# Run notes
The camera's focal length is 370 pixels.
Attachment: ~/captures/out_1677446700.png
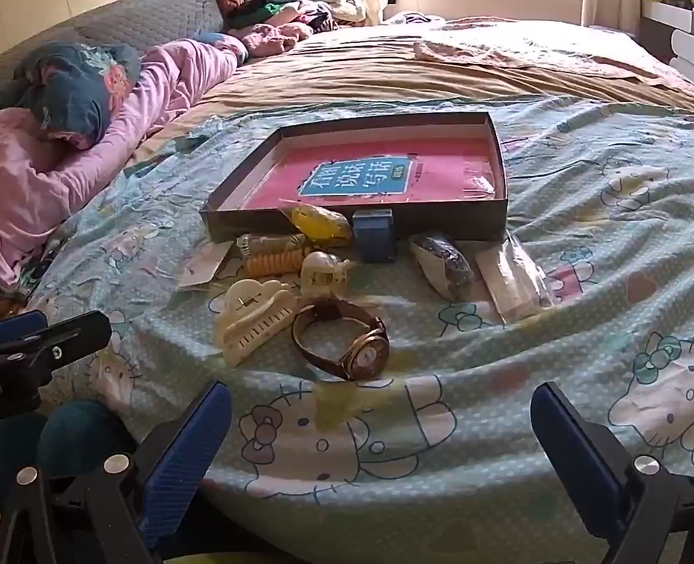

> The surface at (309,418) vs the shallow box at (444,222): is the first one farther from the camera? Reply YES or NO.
NO
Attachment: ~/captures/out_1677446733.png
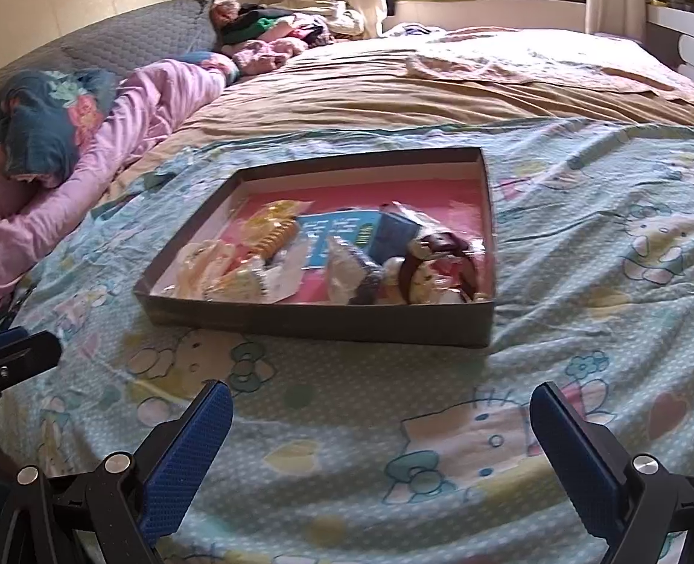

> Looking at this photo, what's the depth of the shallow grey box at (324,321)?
about 24 cm
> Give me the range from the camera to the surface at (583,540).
about 11 cm
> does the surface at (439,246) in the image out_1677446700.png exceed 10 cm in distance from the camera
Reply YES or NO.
YES
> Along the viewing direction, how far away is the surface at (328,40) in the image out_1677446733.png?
about 185 cm
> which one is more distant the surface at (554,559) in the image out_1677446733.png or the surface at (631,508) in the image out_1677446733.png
the surface at (554,559) in the image out_1677446733.png
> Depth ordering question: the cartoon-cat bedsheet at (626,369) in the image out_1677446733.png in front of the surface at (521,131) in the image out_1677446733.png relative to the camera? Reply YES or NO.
YES
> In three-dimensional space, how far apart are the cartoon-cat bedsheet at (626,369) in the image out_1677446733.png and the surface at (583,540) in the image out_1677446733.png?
about 11 cm
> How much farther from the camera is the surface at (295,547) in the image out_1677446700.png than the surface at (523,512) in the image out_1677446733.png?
6 cm
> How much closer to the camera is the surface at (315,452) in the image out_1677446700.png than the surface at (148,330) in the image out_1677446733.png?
11 cm
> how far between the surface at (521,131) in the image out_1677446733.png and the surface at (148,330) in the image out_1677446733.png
about 51 cm
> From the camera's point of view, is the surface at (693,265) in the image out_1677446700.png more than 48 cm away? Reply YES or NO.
NO
